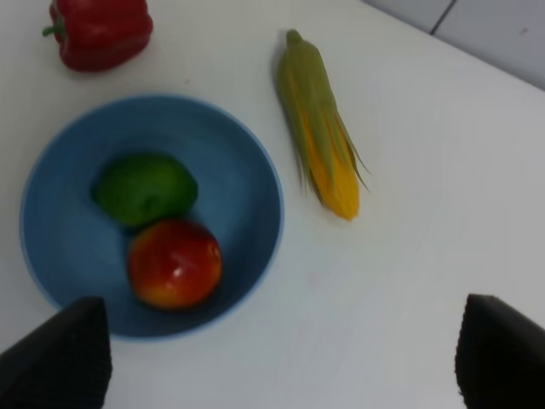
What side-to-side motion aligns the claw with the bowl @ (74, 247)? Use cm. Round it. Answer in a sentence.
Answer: The arm's lateral step to align the jaws with the bowl @ (74, 247) is 16 cm left.
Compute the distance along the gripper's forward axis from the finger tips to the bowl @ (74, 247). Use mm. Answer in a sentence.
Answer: The gripper's remaining advance to be level with the bowl @ (74, 247) is 299 mm.
